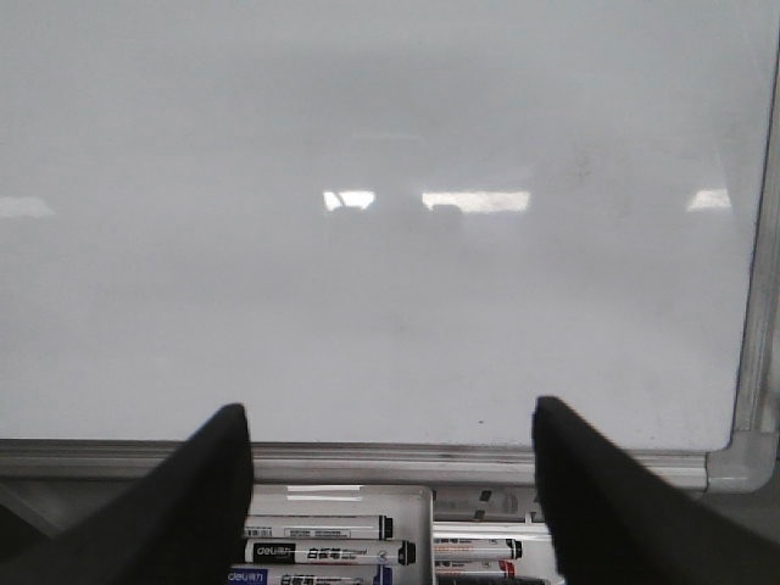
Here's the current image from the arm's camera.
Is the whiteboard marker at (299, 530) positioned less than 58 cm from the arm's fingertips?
Yes.
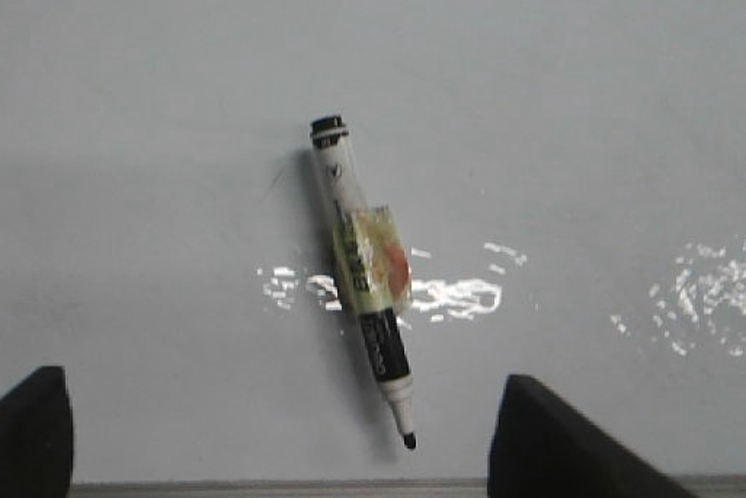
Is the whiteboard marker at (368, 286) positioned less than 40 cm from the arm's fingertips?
Yes.
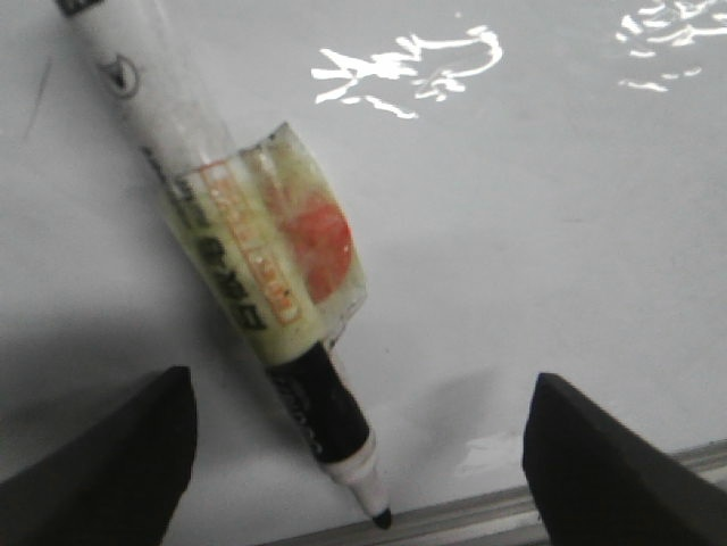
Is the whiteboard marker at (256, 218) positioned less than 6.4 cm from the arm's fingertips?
Yes.
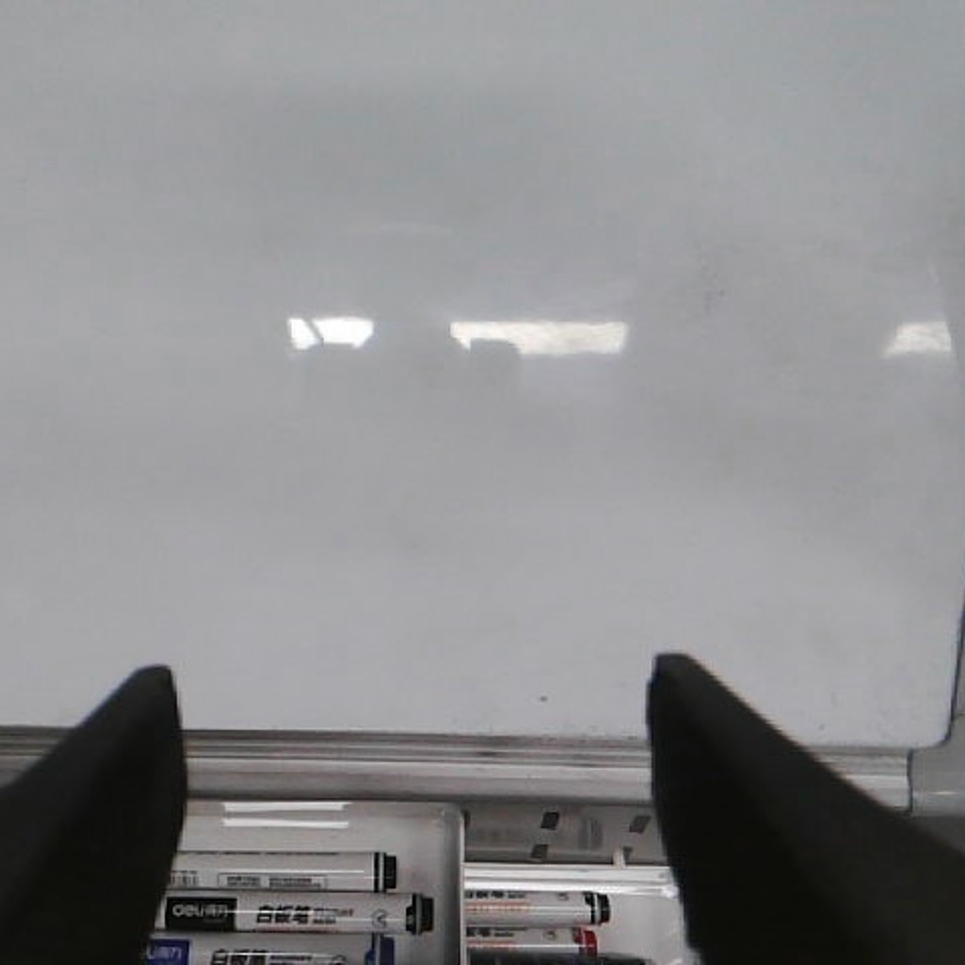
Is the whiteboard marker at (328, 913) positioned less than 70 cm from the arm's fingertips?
Yes.
